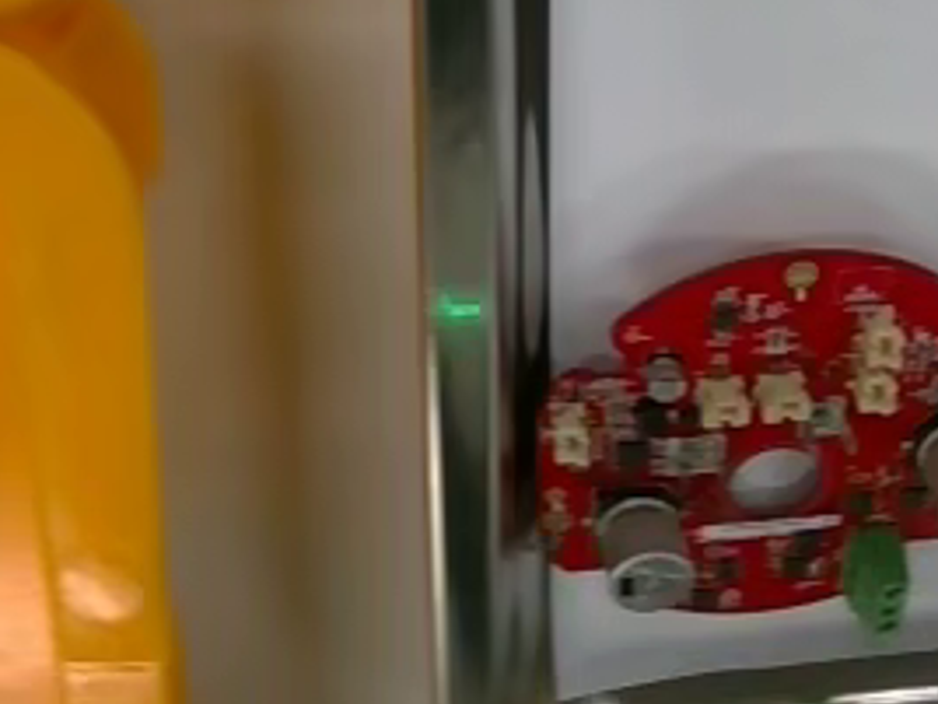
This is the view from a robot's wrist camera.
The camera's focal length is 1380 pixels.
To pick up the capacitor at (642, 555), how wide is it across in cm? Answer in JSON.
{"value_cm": 1.5}
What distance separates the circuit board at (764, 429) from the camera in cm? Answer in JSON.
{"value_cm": 25.5}
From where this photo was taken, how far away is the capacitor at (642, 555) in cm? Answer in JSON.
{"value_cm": 24.8}
